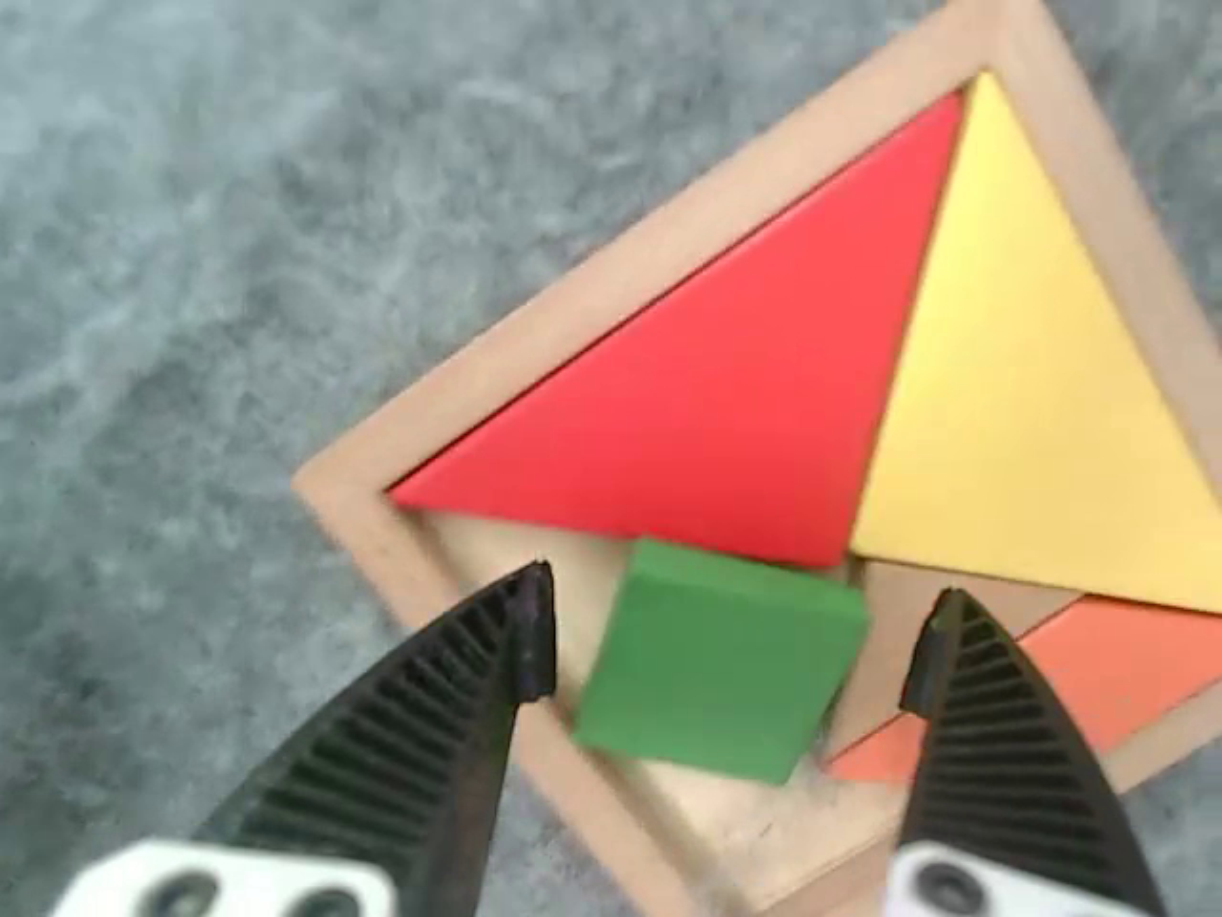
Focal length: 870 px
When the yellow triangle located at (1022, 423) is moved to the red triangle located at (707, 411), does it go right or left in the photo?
left
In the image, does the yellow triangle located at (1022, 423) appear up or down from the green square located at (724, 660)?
up
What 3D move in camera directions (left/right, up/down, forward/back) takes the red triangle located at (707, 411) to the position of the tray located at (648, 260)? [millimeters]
9mm to the left / 21mm up / 3mm back
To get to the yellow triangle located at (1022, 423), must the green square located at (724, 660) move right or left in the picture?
right
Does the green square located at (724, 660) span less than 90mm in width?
yes
